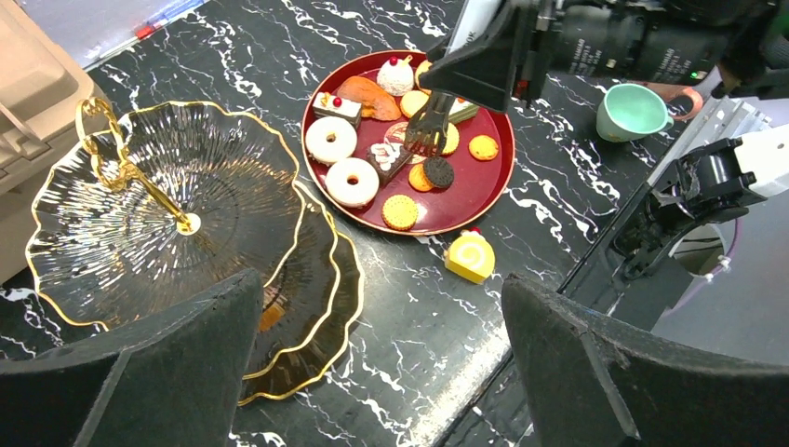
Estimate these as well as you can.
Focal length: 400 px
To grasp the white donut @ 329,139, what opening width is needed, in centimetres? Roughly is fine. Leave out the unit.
7

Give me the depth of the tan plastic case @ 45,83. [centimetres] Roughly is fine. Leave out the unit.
34

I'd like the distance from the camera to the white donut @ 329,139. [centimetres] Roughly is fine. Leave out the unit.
56

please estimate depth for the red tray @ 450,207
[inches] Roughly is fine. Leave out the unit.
22

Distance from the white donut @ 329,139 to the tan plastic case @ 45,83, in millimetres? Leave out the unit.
306

